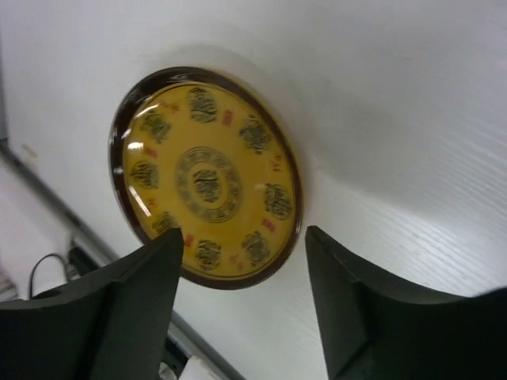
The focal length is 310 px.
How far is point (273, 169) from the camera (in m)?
0.183
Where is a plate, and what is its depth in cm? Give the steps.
Pixel: (203, 162)
Edge pixels: (155, 72), (256, 283)
Apparent span = √((256 − 155)² + (283 − 72)²) = 234 px
Physical span ≈ 15.0 cm
Depth = focal length × physical span / apparent span = 310 × 15.0 / 234 = 19.9 cm
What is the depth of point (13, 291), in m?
0.569
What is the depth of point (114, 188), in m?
0.240
